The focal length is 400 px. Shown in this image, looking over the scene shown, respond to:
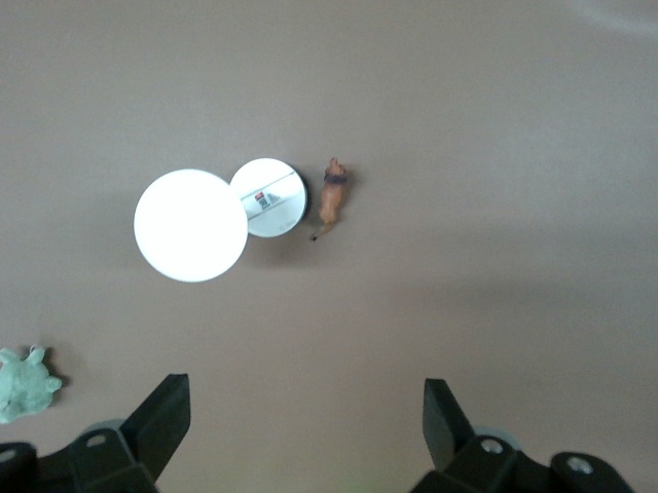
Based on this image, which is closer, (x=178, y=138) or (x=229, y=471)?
(x=178, y=138)

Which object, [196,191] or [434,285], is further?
[434,285]

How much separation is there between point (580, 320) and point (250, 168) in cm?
58.3

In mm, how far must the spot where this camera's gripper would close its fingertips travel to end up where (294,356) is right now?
521

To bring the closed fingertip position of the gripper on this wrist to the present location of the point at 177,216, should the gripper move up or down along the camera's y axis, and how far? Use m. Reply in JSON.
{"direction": "up", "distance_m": 0.098}

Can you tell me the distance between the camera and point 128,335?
672 mm

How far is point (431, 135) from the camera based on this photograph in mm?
615

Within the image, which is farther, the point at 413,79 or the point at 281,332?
the point at 281,332

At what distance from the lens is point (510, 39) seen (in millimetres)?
592

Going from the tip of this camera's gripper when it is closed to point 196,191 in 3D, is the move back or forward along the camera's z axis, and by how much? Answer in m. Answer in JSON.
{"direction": "forward", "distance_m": 0.251}

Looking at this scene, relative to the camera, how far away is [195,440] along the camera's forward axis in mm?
696

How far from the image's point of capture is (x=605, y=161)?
2.013 feet

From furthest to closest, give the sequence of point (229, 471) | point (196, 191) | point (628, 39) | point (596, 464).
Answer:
1. point (229, 471)
2. point (628, 39)
3. point (196, 191)
4. point (596, 464)

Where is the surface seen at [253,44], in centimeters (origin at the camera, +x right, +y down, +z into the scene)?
(-12.0, -31.4, 60.2)

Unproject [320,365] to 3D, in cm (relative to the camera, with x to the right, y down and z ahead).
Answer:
(-2.0, 19.2, 67.0)

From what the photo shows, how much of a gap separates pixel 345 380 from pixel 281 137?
413 mm

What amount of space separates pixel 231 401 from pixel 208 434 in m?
0.079

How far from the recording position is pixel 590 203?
623 mm

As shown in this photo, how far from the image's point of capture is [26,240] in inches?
25.65

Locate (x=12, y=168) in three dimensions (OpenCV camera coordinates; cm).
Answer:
(-51.3, -13.2, 63.5)

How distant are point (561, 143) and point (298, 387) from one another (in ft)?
1.896

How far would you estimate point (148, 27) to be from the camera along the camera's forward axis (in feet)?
1.972

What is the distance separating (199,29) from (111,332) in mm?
511

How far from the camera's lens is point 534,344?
657mm

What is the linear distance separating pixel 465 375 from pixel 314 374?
0.254m

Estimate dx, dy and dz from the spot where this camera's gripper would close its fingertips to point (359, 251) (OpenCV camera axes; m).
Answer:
(0.054, -0.062, 0.478)

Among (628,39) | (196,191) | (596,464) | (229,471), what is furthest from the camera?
(229,471)
